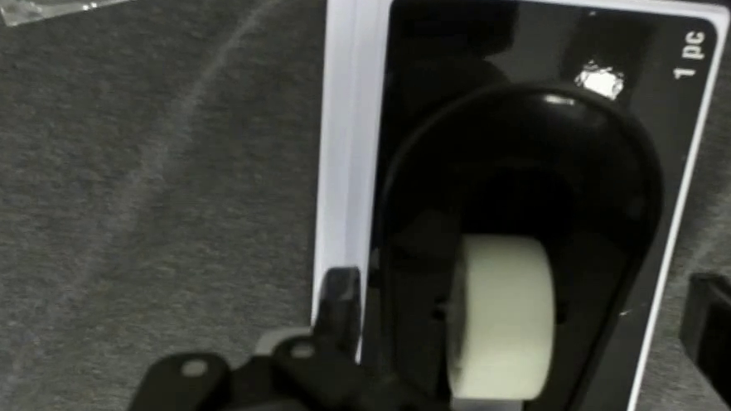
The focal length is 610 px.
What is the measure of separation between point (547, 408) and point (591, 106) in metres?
0.118

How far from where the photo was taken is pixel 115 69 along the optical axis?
209 millimetres

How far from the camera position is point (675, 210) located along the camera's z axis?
21.4 centimetres

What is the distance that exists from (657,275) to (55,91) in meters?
0.220

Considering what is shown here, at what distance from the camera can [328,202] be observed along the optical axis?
21.8 centimetres

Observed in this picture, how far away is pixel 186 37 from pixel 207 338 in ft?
0.362

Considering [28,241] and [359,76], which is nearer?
[359,76]

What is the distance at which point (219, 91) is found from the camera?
211 mm

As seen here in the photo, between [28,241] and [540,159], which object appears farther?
[28,241]

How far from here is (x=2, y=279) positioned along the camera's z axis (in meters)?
0.230

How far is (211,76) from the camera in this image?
0.689ft

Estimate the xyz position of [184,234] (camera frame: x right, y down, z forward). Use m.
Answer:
(-0.065, 0.011, 0.226)

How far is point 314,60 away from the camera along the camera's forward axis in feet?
0.683

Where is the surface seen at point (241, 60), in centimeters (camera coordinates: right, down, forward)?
(-4.1, -4.8, 20.8)

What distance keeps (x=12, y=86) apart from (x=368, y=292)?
13.6 cm

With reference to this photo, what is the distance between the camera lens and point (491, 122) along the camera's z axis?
0.644ft

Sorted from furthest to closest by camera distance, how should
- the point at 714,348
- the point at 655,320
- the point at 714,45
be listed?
the point at 655,320
the point at 714,45
the point at 714,348

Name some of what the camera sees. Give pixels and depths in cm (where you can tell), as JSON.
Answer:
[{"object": "flat dark box", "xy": [348, 143], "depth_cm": 20.9}, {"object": "tape", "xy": [515, 268]}]
